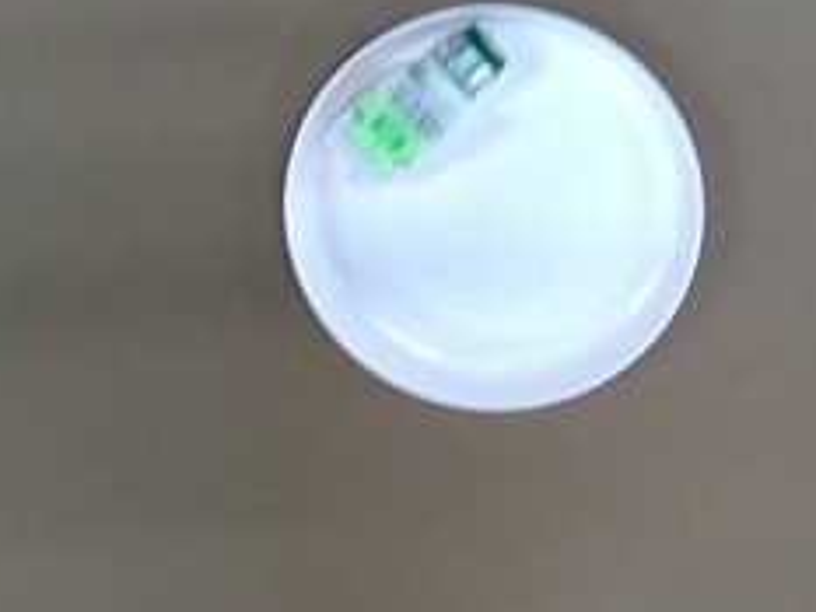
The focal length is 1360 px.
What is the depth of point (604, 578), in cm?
67.3
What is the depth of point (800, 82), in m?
0.596
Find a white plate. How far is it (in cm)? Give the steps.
Pixel: (502, 274)
Endpoints: (285, 208), (702, 208)
Size in pixels = 702 - 285 = 417 px
Real size ~ 18.5 cm
Distance = focal length * real size / size in pixels = 1360 * 18.5 / 417 = 60.3 cm
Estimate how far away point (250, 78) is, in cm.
59.6
